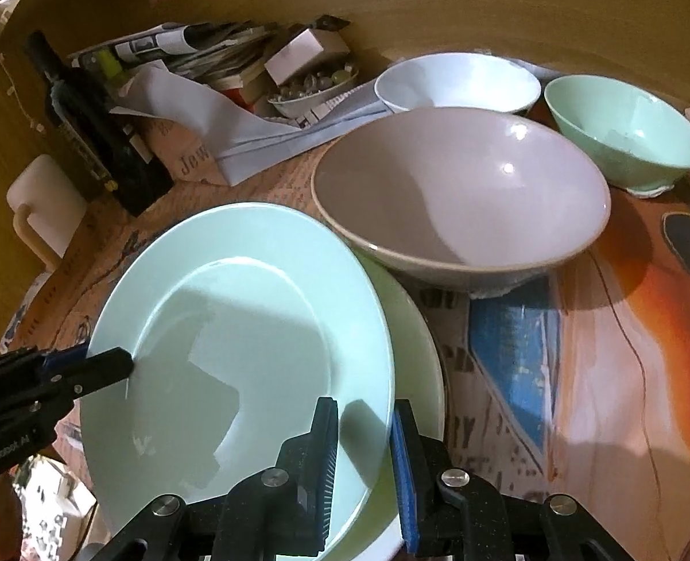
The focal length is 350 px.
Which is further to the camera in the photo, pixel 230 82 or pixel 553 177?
pixel 230 82

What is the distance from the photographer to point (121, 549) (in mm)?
45

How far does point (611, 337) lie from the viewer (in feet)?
0.46

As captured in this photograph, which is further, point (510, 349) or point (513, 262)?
point (513, 262)

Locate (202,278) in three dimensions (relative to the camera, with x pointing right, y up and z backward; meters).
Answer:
(-0.079, 0.003, -0.187)

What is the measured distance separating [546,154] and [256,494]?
0.23 m

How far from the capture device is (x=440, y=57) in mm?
305

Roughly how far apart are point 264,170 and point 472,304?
247 millimetres

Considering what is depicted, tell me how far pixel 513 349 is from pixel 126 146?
1.374 feet

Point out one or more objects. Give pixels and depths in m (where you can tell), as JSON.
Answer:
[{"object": "white mug", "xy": [47, 202]}, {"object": "small mint-green bowl", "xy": [627, 128], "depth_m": 0.231}, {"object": "large greyish-pink ceramic bowl", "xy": [460, 202], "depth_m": 0.227}]

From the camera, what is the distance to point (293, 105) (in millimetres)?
350

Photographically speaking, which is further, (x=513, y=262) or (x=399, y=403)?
(x=513, y=262)

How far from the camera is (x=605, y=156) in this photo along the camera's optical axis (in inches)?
7.23

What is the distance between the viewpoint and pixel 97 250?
0.38 m

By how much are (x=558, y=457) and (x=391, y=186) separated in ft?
0.60

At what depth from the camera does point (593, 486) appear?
100mm

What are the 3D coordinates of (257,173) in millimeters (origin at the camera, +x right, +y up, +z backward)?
(-86, 108, -334)

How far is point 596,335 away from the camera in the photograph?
0.471 ft
